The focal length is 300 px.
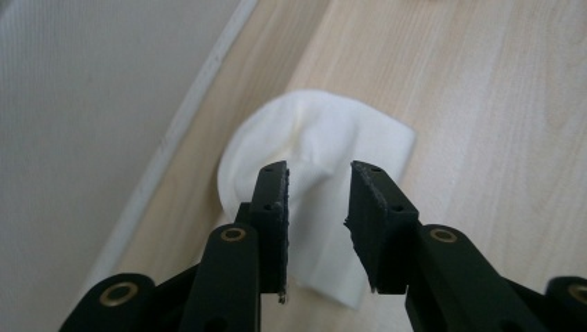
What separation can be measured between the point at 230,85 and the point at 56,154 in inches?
3.50

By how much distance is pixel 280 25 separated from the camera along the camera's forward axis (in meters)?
0.168

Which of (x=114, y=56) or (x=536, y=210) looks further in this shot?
(x=536, y=210)

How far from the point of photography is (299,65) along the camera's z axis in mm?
162

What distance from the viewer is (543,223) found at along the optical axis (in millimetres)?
141

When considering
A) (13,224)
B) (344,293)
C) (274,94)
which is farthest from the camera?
(274,94)

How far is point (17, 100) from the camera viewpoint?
0.250ft

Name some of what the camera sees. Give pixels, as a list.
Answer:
- folded white sock (326,139)

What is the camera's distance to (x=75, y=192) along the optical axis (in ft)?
0.350

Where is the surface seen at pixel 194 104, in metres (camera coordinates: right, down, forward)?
(-0.051, -0.032, 0.156)

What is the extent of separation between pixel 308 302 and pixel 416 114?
0.351 ft

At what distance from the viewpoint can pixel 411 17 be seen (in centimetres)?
16.6

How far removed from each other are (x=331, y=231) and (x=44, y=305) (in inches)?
4.71

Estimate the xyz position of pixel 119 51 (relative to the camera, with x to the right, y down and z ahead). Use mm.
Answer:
(-59, -39, 101)

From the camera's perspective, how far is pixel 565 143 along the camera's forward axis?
0.148m

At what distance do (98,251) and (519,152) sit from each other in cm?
20.5

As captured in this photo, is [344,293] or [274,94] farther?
[274,94]

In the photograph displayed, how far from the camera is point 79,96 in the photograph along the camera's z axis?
0.093 meters
